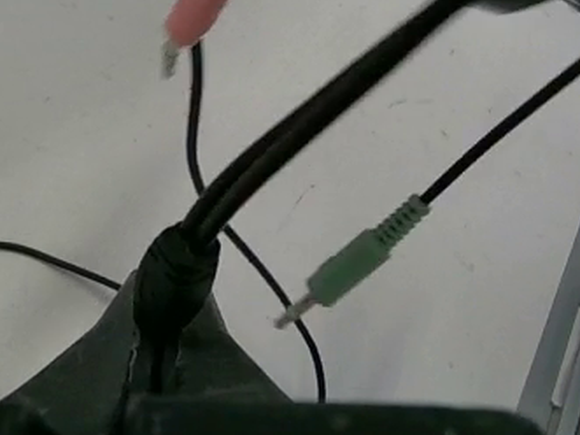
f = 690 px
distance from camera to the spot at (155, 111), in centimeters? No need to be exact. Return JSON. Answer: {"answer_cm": 38}
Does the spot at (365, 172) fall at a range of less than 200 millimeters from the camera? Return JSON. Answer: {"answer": false}
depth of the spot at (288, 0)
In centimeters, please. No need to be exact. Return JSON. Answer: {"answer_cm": 48}
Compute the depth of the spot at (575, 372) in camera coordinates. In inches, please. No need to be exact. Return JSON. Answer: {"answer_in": 16}
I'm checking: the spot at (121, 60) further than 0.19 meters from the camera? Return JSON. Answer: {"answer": true}
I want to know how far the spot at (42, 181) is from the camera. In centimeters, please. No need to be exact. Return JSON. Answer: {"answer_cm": 33}
